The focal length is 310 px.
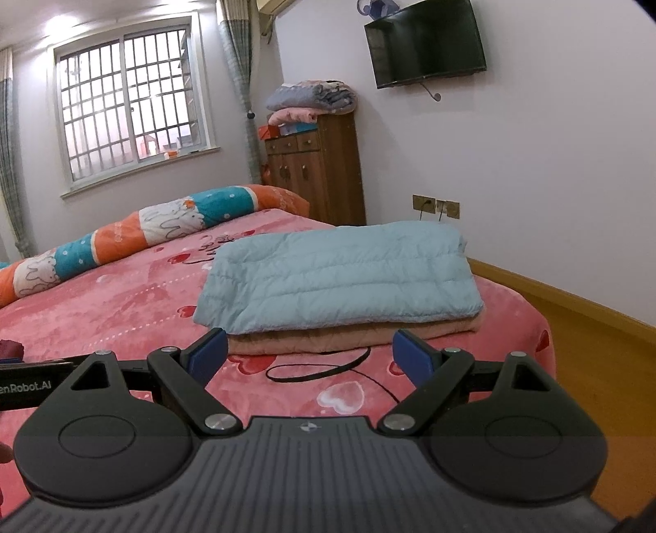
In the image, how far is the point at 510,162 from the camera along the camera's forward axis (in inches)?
40.66

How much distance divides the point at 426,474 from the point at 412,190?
1646 millimetres

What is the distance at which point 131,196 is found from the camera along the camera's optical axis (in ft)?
6.303

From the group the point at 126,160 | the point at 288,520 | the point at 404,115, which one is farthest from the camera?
the point at 126,160

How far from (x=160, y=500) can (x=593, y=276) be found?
1.361m

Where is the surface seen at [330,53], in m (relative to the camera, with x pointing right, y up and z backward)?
(0.013, 1.456, -1.608)

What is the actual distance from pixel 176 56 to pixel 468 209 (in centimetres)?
260.0

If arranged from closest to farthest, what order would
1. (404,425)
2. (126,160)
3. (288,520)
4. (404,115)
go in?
(288,520) → (404,425) → (404,115) → (126,160)

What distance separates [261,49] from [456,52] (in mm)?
1780

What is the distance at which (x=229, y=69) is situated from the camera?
1.972 meters

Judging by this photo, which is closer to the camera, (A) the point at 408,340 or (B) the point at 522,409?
(B) the point at 522,409

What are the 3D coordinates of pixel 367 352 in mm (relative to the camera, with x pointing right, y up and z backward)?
(42, -79, -319)

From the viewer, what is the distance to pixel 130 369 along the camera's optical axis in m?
0.079

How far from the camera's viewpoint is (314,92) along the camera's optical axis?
1.450 meters

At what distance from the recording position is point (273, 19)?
181.8cm

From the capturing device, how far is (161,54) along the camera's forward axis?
1825mm

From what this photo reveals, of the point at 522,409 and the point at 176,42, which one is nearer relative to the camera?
the point at 522,409

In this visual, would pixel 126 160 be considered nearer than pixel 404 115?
No

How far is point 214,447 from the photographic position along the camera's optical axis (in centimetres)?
5.2

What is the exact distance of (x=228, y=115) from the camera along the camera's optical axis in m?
2.108

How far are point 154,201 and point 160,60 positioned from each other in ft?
4.259

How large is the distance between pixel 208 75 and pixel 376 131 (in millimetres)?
1502

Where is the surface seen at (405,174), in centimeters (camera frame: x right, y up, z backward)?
(41.0, 55.7, -154.7)
